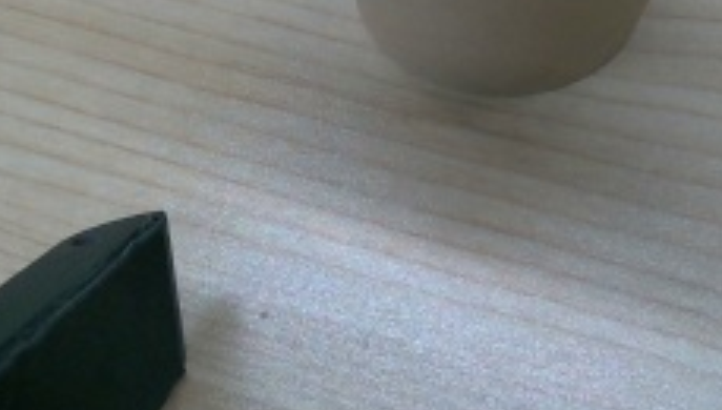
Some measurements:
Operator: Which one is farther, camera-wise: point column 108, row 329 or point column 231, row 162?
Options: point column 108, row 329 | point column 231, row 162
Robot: point column 231, row 162
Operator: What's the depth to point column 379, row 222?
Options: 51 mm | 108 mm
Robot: 108 mm
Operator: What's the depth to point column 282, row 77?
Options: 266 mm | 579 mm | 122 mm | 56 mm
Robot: 122 mm
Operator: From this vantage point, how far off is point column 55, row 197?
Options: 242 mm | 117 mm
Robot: 117 mm
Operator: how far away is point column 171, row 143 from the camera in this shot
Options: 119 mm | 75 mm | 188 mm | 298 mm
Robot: 119 mm
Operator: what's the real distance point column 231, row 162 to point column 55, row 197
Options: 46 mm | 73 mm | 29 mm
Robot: 29 mm
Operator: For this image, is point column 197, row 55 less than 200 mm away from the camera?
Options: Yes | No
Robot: Yes
